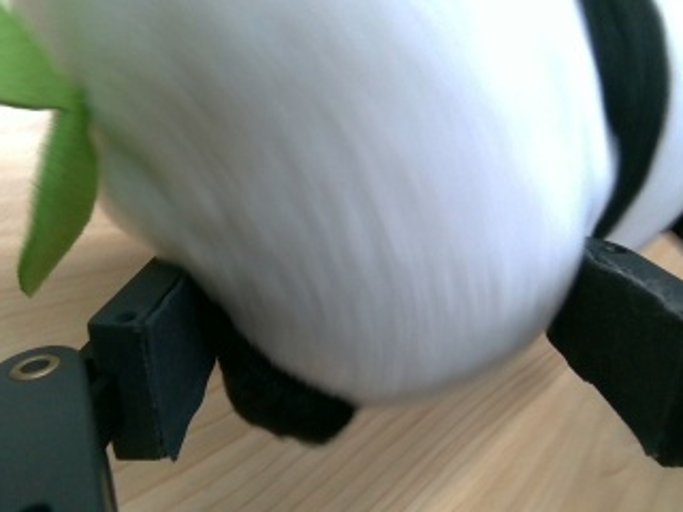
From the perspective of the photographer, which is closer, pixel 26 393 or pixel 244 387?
pixel 26 393

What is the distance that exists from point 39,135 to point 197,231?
170 millimetres

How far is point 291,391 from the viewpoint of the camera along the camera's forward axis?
0.088 m

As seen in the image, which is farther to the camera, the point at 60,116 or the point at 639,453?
the point at 639,453

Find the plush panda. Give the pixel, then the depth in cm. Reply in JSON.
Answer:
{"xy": [359, 182], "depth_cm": 6.5}

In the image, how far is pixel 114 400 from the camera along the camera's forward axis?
0.069 meters

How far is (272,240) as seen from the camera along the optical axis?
72mm

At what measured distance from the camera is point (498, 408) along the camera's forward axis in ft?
0.728

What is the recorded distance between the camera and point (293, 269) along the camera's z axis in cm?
7.4

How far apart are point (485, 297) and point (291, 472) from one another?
115 mm

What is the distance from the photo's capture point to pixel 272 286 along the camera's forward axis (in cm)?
7.7

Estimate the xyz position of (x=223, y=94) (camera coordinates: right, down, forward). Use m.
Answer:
(-0.016, -0.022, 0.063)

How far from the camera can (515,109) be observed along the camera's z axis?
67 millimetres

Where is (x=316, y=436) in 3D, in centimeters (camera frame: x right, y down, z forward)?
(-0.5, 3.7, 9.4)

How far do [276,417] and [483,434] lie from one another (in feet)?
0.488

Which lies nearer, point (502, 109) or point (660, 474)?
point (502, 109)

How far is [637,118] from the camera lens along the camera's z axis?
0.105 m
